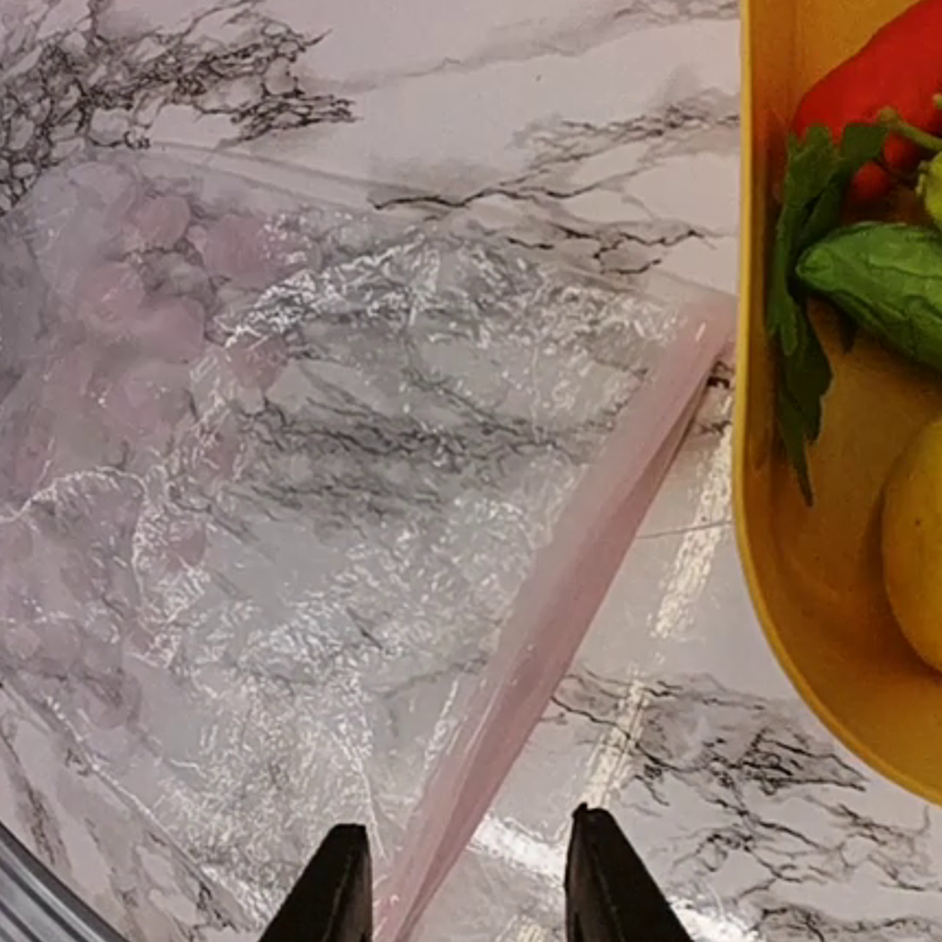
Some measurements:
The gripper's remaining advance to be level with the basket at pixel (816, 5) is 0.20 m.
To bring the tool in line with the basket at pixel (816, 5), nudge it right.
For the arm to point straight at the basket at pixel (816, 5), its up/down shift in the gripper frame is 0.14 m up.
